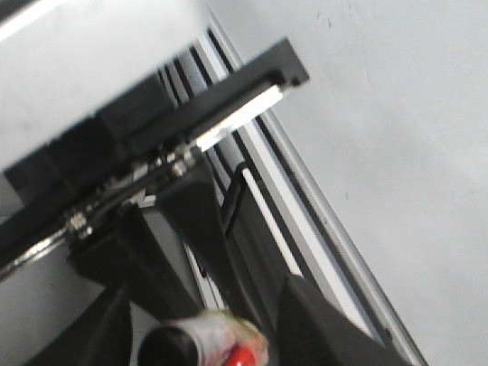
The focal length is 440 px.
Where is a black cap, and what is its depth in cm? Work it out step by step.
Location: (169, 352)
Edges: (137, 358), (198, 358)
Size in the image = 198 - 137 = 61 px
Actual size ≈ 1.5 cm
Distance from the camera = focal length × actual size / size in the image = 440 × 1.5 / 61 = 10.8 cm
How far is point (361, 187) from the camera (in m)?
0.360
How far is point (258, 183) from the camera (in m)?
0.545
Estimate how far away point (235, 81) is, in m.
0.163
